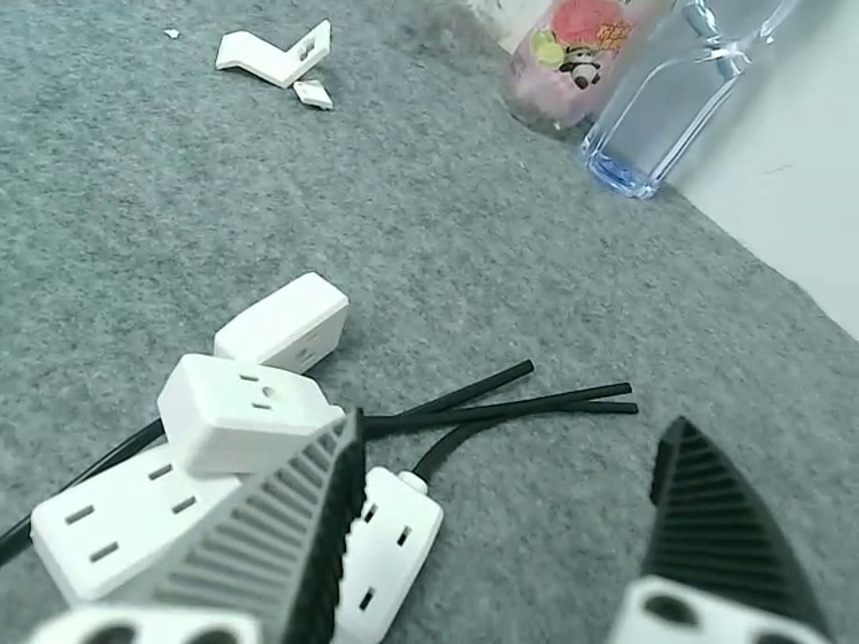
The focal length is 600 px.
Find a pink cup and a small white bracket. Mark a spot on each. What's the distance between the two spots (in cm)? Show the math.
Pink cup: pixel (571, 40), depth ≈ 31.5 cm
Small white bracket: pixel (275, 55), depth ≈ 28.4 cm
Gap in the image plane ≈ 14.7 cm
Depth gap = 31.5 − 28.4 = 3.1 cm
Straight-line distance = √(gap in the image plane² + depth gap²) = √(14.7² + 3.1²) = 15.0 cm
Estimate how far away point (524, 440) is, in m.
0.214
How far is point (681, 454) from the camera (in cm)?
11.1
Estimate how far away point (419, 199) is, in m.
0.269
